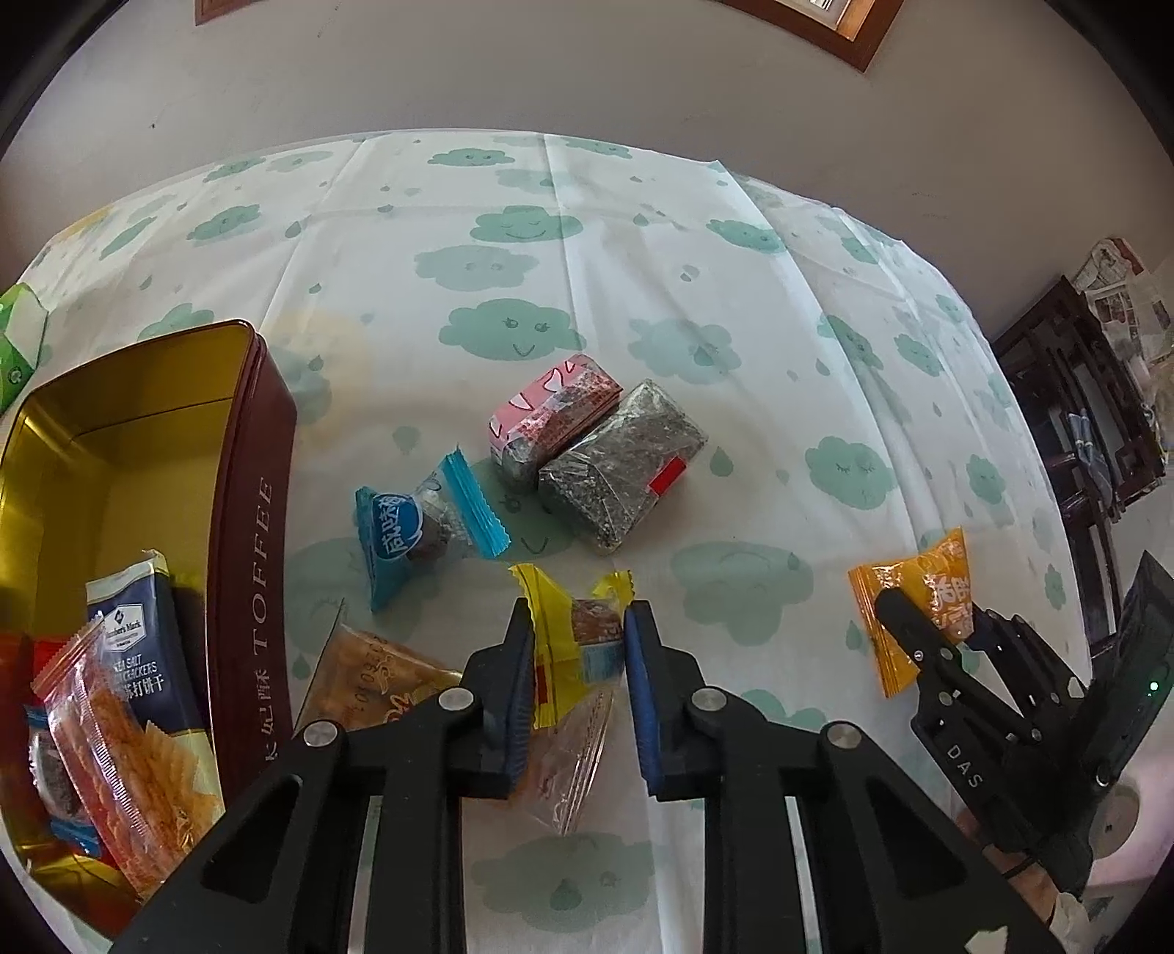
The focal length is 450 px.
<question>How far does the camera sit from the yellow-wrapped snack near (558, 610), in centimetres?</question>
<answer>approx. 10.8 cm</answer>
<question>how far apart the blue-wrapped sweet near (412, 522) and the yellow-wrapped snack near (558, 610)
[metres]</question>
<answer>approx. 0.056 m</answer>
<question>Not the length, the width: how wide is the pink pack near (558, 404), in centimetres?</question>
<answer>approx. 2.6 cm</answer>
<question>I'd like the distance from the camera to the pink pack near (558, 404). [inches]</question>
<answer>approx. 6.1 in</answer>
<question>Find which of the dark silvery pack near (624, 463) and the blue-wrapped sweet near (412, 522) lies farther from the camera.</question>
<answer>the dark silvery pack</answer>
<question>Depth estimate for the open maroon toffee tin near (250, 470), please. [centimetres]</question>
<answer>approx. 11.8 cm</answer>
